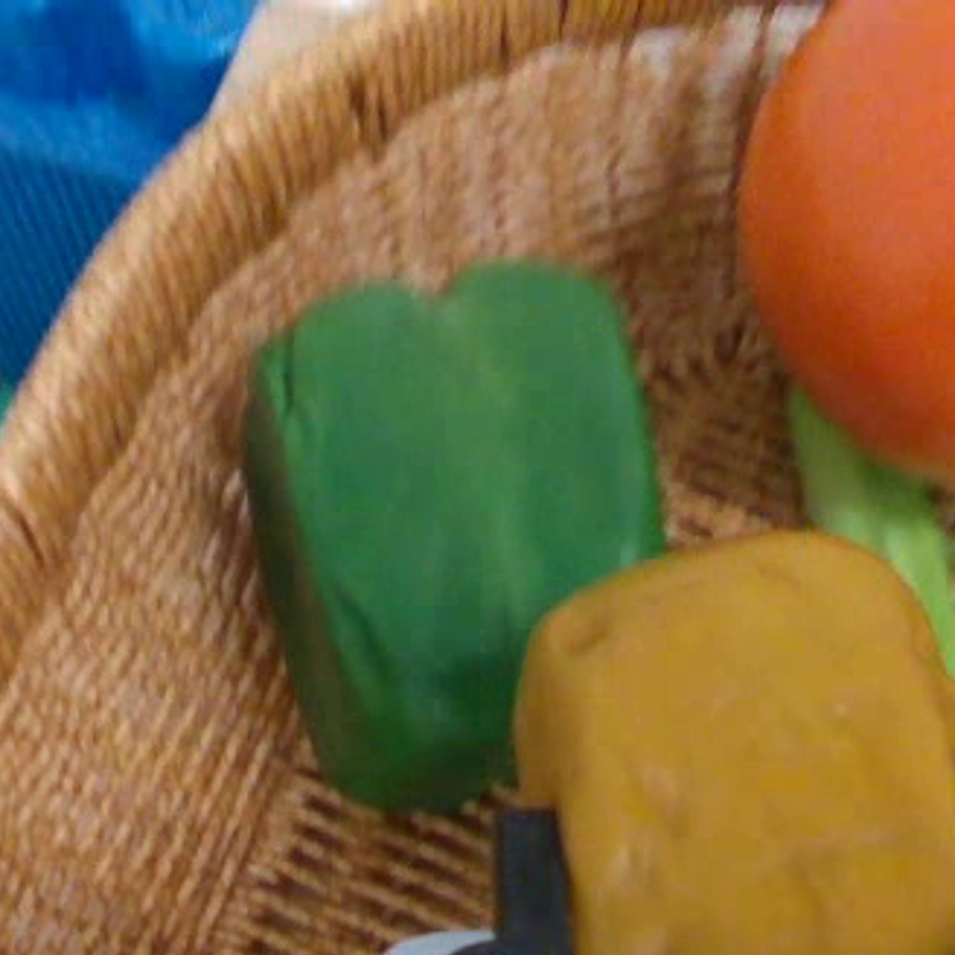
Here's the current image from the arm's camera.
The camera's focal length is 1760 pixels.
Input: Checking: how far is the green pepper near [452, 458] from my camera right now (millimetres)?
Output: Close to 271 millimetres.
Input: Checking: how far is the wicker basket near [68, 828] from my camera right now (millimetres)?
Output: Close to 294 millimetres.
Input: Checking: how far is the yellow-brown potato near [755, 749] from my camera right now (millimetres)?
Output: Close to 180 millimetres.
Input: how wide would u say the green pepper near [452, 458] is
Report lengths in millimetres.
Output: Something like 66 millimetres.
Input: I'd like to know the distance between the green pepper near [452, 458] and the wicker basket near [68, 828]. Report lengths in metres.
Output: Approximately 0.090 metres.
